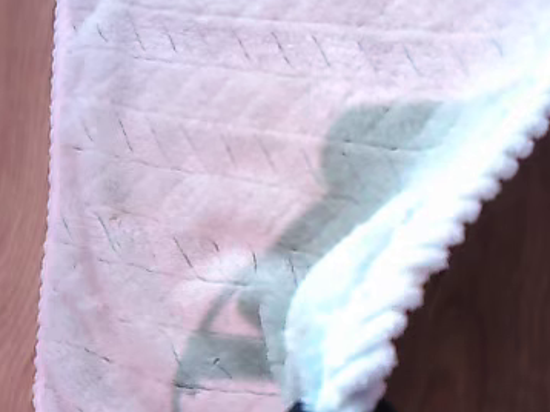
How far does the camera sit from point [214, 94]?
[a] 28 centimeters
[b] 52 centimeters
[c] 96 centimeters
Answer: [a] 28 centimeters
how far away is point [217, 203] from the camera in this shot
[a] 27 centimeters
[b] 50 centimeters
[c] 93 centimeters
[d] 14 centimeters
Answer: [a] 27 centimeters
Estimate the camera's range to point [254, 209].
[a] 15 centimeters
[b] 26 centimeters
Answer: [b] 26 centimeters
As seen in the photo, which lies farther from the camera: point [500, 53] or point [94, 262]?
[a] point [500, 53]
[b] point [94, 262]
Answer: [b] point [94, 262]
What depth does the camera see point [152, 366] at?
[a] 28 centimeters
[b] 117 centimeters
[c] 240 centimeters
[d] 57 centimeters
Answer: [a] 28 centimeters
From where this photo was taken, how far away is point [386, 142]?
[a] 51 centimeters
[b] 24 centimeters
Answer: [b] 24 centimeters
